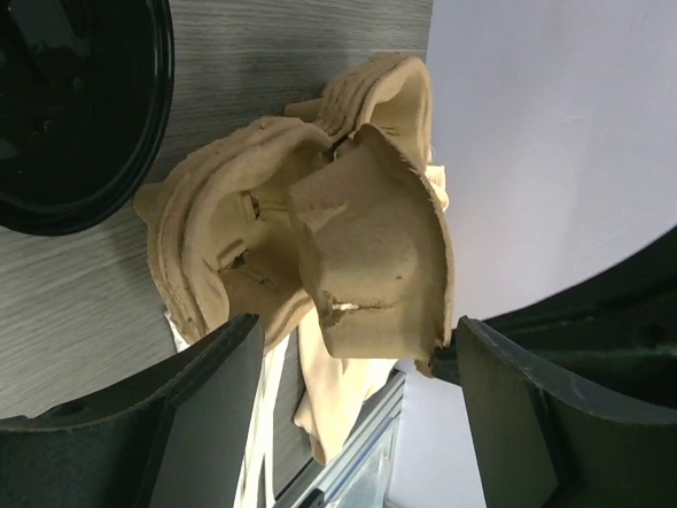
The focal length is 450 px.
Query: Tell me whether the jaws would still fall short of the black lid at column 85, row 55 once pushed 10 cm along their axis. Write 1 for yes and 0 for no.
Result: 0
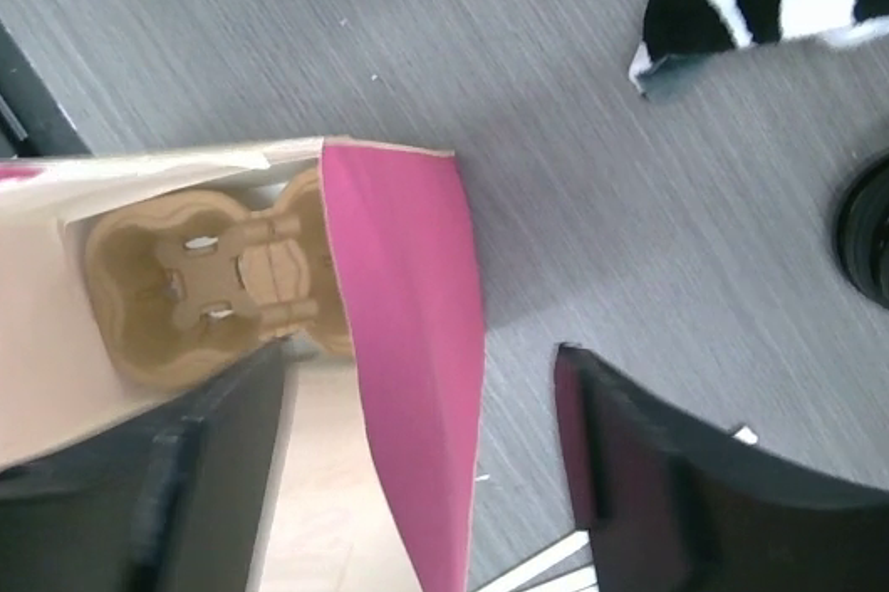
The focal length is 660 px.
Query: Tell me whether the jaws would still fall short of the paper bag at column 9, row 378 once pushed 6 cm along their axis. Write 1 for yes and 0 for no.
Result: 1
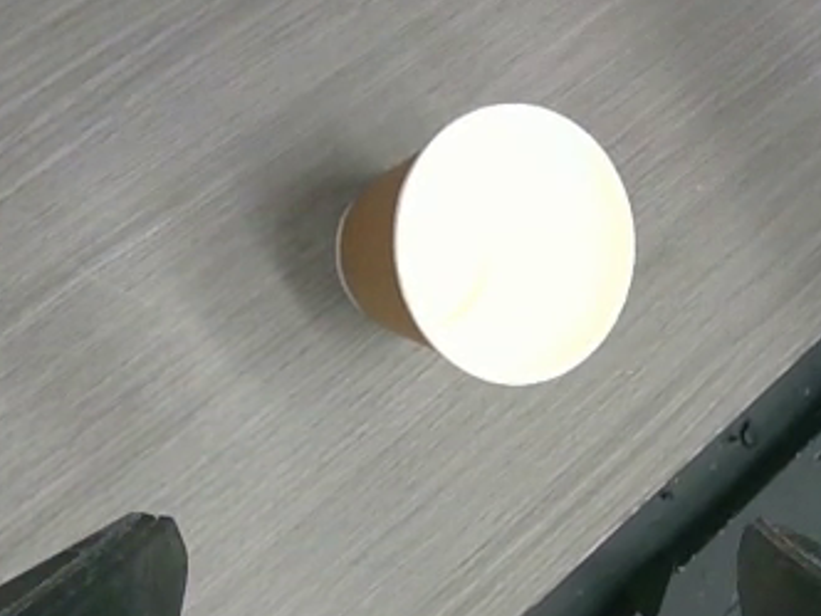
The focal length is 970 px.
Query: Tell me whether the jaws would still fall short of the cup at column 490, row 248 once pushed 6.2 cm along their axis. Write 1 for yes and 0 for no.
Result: 1
